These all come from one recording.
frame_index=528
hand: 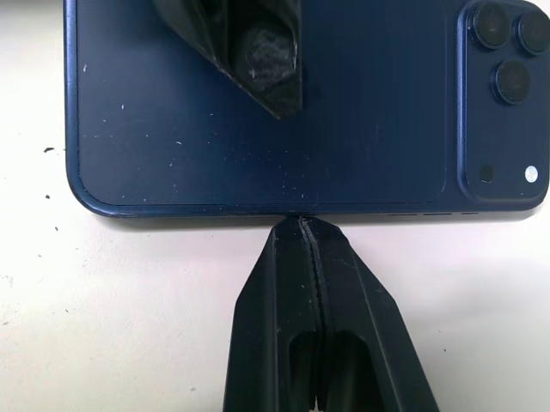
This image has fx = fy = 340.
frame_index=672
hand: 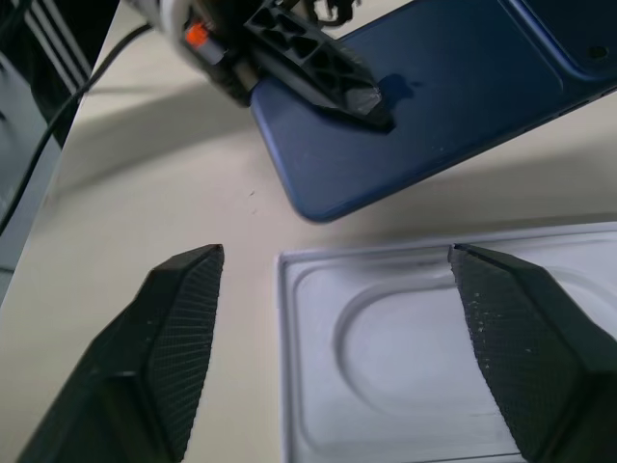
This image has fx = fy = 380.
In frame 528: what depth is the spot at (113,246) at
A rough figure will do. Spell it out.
Ten centimetres.
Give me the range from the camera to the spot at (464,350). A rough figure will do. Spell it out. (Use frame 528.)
Eleven centimetres.
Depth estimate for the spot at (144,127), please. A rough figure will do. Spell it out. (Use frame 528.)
Nine centimetres.
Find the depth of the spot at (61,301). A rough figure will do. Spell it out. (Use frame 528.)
Nine centimetres.
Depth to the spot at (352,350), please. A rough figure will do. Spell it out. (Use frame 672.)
Seventeen centimetres.
